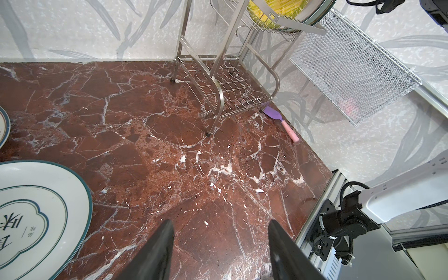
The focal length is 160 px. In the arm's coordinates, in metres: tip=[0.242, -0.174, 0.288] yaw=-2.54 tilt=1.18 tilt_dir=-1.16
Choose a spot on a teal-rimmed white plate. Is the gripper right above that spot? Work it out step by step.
Teal-rimmed white plate: pixel (36, 206)
Spot straight below the gripper: (160, 261)
Error right in the image ≈ -0.215 m
Error up in the image ≈ 0.067 m
Image right, in the arm's axes = (cos(yaw), sin(yaw)) = (cos(-2.54), sin(-2.54)) = (-0.824, -0.566)
Image up, in the arm's axes = (-sin(yaw), cos(yaw)) = (0.566, -0.824)
Move = error right * image right + error up * image up = -0.215 * (-0.824, -0.566) + 0.067 * (0.566, -0.824) = (0.215, 0.066) m
Goal = tip + move = (0.242, -0.174) + (0.215, 0.066) = (0.457, -0.108) m
Length of the move = sqrt(0.215^2 + 0.066^2) = 0.225 m
Lined up (within 0.02 m)? 0.225 >= 0.02, so no
